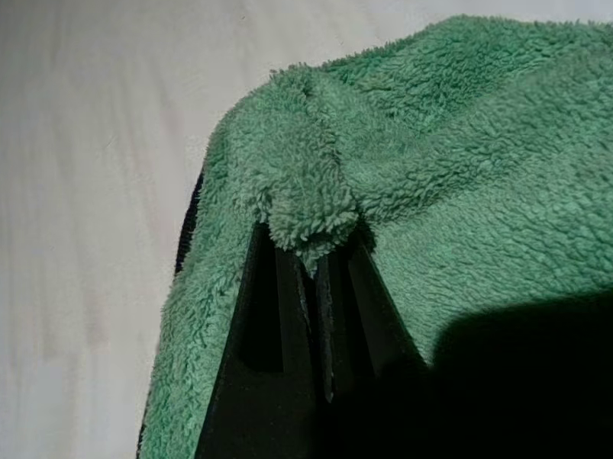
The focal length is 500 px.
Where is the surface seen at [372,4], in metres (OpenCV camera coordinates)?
(0.018, -0.064, 0.145)

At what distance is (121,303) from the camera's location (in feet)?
0.471

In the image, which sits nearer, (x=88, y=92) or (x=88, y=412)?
(x=88, y=412)

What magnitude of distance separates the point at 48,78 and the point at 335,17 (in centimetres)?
11.5

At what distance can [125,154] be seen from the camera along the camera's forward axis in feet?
0.526

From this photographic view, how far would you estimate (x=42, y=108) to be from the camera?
0.597 feet

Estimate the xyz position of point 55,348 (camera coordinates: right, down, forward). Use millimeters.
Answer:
(-79, 37, 147)

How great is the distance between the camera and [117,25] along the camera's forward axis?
0.591 feet

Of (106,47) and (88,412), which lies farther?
(106,47)

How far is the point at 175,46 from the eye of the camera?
16.7cm

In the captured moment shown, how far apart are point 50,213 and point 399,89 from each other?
0.402ft

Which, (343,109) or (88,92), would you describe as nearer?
(343,109)

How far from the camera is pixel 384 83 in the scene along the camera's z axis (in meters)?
0.120

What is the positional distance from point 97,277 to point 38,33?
116mm

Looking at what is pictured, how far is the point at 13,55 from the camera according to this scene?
0.198m

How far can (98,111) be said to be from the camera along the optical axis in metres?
0.171

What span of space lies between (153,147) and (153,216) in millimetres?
24

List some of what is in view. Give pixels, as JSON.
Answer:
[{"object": "cloth", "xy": [479, 162]}]
